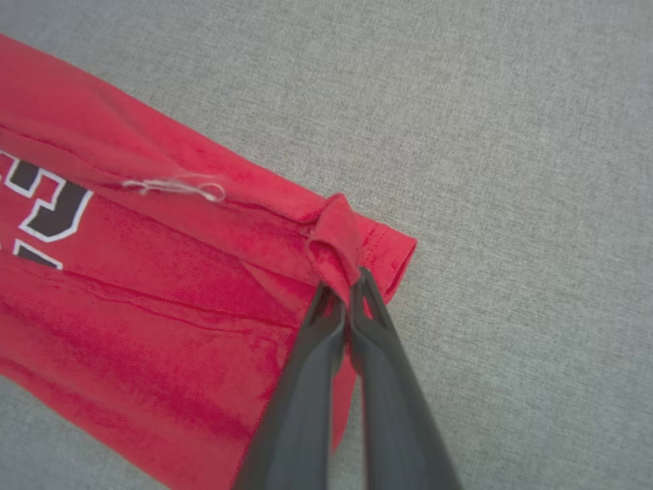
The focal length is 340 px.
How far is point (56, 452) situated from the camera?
153mm

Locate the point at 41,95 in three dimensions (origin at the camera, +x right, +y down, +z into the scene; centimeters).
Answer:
(-14.3, -7.5, 16.4)

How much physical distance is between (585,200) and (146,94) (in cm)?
22.6

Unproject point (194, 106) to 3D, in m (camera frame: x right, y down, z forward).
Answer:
(-0.068, -0.071, 0.171)

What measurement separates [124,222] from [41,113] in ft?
0.233

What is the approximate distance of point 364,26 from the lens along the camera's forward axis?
0.179m

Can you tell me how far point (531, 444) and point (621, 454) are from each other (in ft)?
0.129

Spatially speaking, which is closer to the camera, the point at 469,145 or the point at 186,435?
the point at 186,435

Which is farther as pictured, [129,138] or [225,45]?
[225,45]

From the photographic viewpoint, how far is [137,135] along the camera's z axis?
0.159 metres

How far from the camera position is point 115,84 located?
177 mm

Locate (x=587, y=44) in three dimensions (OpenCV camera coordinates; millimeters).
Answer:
(145, -111, 175)

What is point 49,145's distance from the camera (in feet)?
0.514

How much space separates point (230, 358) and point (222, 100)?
126mm

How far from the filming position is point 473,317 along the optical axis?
14.4cm

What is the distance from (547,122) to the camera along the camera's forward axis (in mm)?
162

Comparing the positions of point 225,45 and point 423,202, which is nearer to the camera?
point 423,202

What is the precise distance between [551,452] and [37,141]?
0.271 meters

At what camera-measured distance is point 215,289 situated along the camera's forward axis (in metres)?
0.152

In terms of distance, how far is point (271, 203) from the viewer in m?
0.146

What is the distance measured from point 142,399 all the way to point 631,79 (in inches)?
11.45
